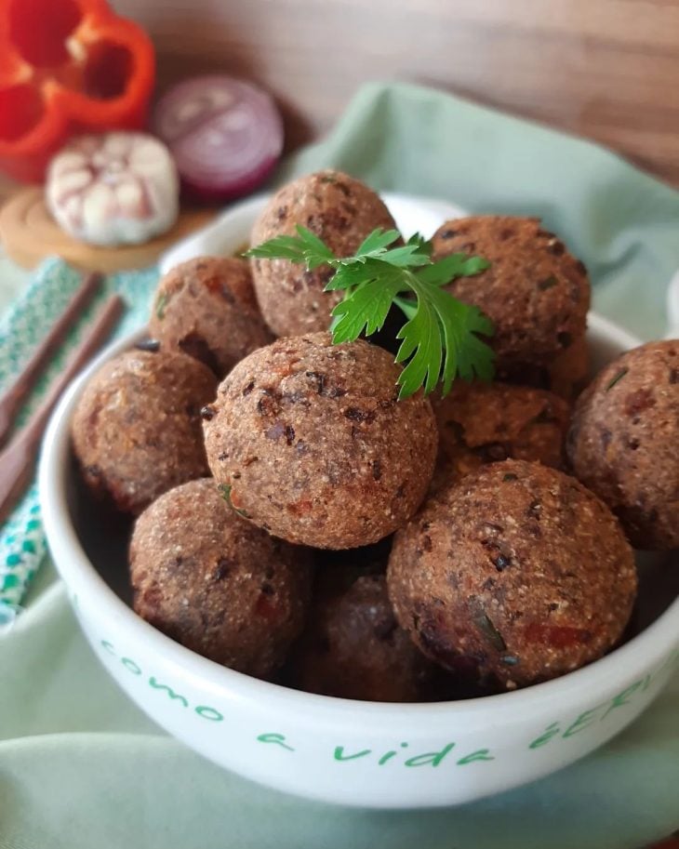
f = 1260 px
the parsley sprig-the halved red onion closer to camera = the parsley sprig
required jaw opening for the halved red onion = 2.1 in
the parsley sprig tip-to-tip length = 2.0 in
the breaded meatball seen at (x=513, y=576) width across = 1.7 in
